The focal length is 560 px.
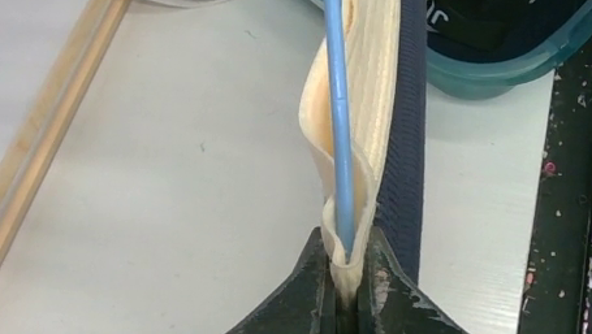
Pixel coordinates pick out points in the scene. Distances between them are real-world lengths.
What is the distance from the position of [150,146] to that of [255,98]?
0.11 m

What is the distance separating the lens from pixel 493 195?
462 millimetres

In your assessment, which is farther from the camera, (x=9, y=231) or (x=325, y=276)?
(x=9, y=231)

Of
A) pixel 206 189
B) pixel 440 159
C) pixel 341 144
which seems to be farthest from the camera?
pixel 206 189

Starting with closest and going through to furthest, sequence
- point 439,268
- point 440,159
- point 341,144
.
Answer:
point 341,144 < point 439,268 < point 440,159

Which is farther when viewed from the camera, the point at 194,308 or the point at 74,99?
the point at 74,99

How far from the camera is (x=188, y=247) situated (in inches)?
19.86

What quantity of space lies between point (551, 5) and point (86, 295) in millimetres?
476

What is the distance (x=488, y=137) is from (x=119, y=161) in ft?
1.14

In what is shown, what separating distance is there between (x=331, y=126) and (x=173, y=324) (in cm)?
37.5

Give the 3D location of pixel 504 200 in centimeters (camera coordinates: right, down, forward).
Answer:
(17.6, 2.9, 45.9)

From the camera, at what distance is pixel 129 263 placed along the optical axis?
20.09 inches

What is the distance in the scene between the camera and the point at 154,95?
58.8 cm

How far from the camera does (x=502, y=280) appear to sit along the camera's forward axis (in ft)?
1.41

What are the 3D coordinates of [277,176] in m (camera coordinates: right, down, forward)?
(-0.015, 0.008, 0.516)

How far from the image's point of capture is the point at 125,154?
1.849 feet

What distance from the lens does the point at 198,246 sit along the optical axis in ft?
1.65

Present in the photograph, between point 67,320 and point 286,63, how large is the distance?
0.31m

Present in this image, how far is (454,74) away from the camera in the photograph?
428 millimetres

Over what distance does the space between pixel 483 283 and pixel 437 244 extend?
48 mm

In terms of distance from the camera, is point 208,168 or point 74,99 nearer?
point 208,168

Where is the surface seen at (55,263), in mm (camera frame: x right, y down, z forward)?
(-213, 86, 527)

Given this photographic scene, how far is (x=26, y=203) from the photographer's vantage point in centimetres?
55.2
